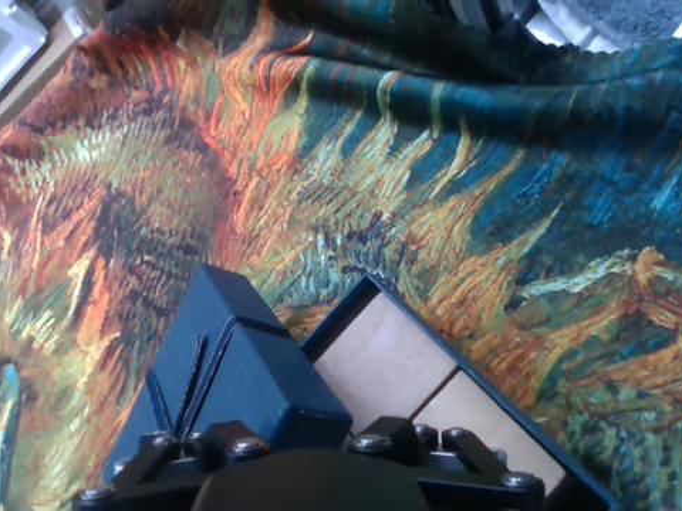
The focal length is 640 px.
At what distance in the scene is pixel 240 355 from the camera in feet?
0.978

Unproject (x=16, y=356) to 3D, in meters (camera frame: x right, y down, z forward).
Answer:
(-0.259, 0.081, 0.507)

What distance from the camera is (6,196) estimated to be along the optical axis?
0.572m

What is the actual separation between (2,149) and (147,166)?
0.156m

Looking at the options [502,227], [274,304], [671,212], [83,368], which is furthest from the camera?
[83,368]

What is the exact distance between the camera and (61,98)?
0.552 metres

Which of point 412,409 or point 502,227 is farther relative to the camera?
point 502,227

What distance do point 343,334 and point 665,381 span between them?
155 mm

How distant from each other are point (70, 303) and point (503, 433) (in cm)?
36.3

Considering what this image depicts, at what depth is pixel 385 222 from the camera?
15.96 inches

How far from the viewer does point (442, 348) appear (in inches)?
11.46

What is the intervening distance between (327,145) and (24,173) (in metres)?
0.299

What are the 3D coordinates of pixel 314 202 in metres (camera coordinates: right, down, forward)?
(-0.018, -0.036, 0.434)

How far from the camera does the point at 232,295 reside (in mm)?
343

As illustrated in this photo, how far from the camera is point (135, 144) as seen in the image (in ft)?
1.733

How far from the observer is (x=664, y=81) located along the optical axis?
32.0 cm

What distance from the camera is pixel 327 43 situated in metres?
0.470

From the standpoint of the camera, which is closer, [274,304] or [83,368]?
[274,304]

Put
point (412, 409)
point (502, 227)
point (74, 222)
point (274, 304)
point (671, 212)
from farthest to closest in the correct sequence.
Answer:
1. point (74, 222)
2. point (274, 304)
3. point (502, 227)
4. point (671, 212)
5. point (412, 409)

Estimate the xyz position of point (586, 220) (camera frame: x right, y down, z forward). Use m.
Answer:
(0.133, -0.019, 0.354)

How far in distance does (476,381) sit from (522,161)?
155 mm

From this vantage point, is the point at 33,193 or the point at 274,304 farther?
the point at 33,193

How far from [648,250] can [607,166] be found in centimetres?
5.2
